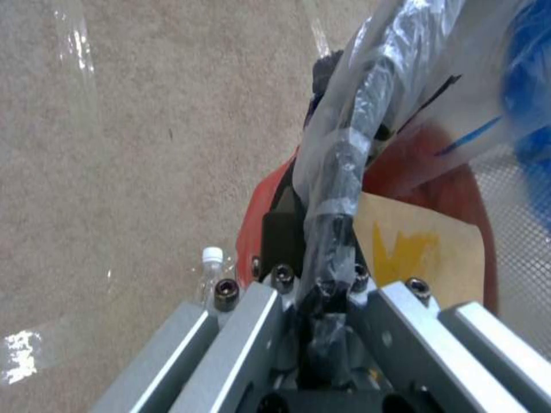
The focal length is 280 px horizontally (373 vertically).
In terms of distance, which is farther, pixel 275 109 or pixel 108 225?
pixel 275 109

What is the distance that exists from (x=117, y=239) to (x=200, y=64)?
294mm

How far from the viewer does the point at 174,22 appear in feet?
1.79

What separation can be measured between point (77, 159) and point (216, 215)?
0.22 metres

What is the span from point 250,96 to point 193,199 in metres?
0.21

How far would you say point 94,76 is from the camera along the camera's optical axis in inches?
17.84

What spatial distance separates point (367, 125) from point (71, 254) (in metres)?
0.43

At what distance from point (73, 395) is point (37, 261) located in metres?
0.14

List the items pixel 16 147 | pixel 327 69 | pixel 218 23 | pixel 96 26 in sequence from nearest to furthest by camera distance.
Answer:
pixel 327 69 → pixel 16 147 → pixel 96 26 → pixel 218 23

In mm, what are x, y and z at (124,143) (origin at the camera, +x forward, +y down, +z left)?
(451, -76, 242)

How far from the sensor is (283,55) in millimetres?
656

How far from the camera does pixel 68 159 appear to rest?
40.9 centimetres

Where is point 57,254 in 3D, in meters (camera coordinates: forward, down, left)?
(0.378, 0.050, 0.296)

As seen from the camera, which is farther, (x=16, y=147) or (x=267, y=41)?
(x=267, y=41)

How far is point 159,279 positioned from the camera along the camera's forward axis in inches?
16.91

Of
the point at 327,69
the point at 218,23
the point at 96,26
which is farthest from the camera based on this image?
the point at 218,23

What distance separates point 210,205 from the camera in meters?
0.49

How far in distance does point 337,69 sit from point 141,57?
1.585 feet

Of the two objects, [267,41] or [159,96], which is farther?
[267,41]

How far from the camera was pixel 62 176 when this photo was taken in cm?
40.1

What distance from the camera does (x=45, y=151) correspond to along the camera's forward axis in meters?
0.40

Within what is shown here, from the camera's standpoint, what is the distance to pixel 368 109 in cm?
10.2

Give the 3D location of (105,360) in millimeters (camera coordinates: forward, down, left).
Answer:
(378, 158, 229)
